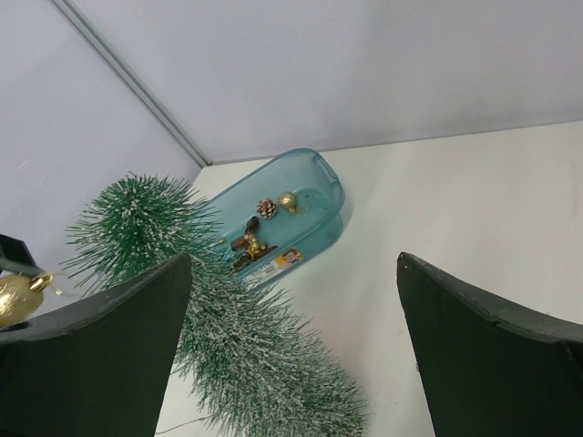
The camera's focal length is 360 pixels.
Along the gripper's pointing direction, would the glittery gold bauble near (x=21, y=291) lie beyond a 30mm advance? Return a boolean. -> True
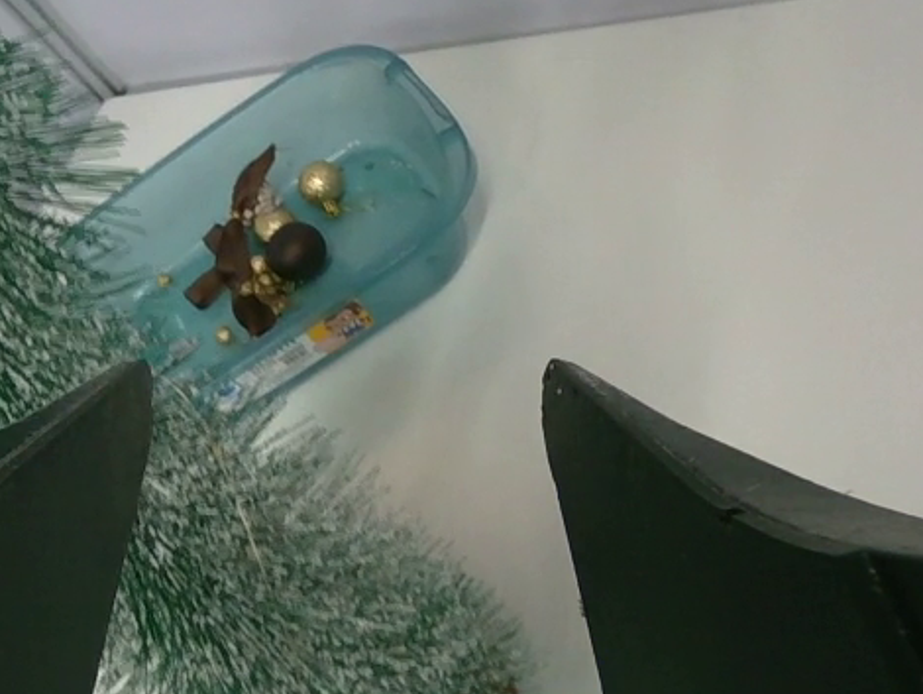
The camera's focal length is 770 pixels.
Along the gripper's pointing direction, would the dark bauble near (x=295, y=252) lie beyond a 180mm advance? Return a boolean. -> True
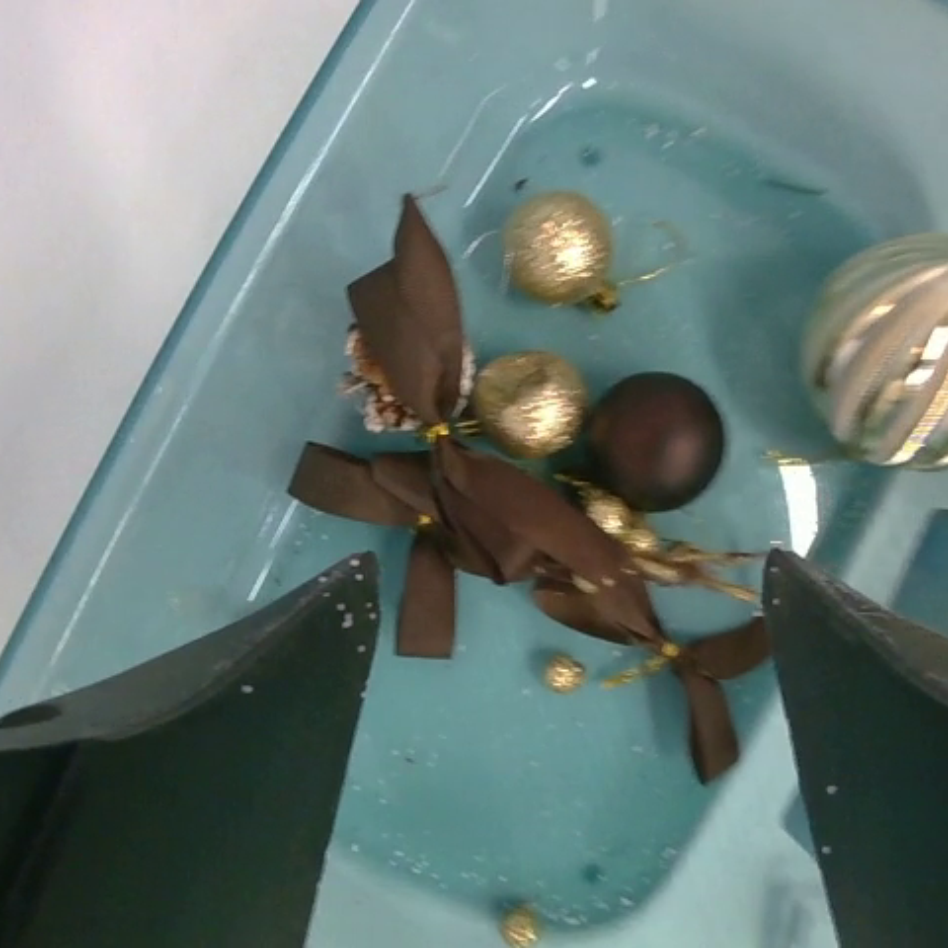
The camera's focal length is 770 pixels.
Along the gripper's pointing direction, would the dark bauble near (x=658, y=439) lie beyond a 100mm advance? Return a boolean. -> False
